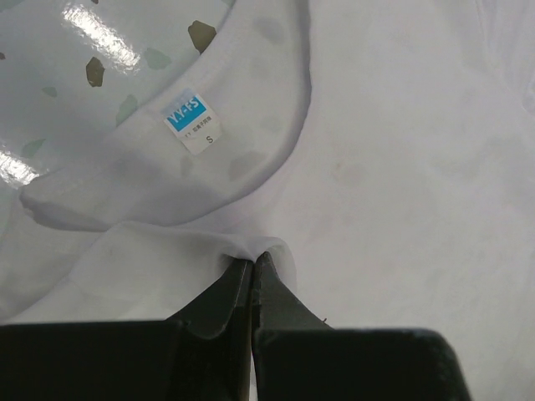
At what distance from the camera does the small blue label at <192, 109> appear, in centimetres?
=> 18.3
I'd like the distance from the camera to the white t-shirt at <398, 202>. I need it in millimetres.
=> 257
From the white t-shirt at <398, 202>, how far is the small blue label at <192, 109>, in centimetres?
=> 17.1
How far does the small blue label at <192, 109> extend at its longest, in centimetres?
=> 2.1
